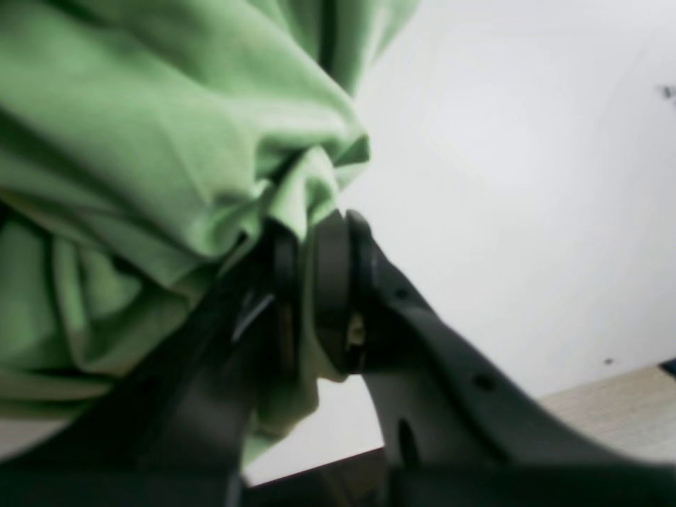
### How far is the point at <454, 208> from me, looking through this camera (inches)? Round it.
around 5 in

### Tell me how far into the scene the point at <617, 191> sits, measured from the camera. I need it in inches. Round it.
around 5 in

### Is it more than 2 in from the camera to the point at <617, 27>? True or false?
true

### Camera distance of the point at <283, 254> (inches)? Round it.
around 4 in

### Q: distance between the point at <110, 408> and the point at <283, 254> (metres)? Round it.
around 0.05 m

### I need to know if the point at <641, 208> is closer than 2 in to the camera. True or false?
false

